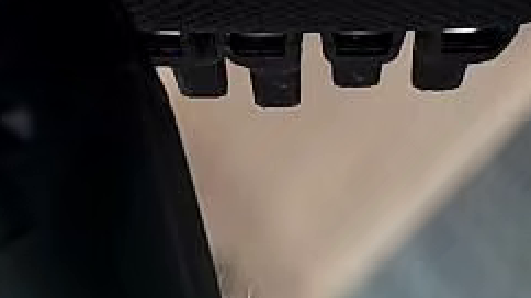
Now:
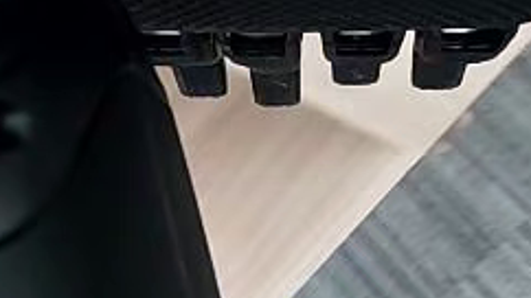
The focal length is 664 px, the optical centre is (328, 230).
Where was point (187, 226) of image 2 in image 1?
on the gripper
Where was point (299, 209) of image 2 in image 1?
hidden
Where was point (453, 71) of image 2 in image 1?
on the gripper
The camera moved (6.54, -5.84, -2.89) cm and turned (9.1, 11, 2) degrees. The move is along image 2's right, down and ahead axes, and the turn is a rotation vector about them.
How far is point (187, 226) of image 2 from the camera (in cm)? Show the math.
Match in image 1: it moves with the camera, so can't triangulate
Depth by eye ~ 6.6 cm
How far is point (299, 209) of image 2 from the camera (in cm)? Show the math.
Match in image 1: hidden, so can't triangulate
Depth by eye ~ 67.2 cm
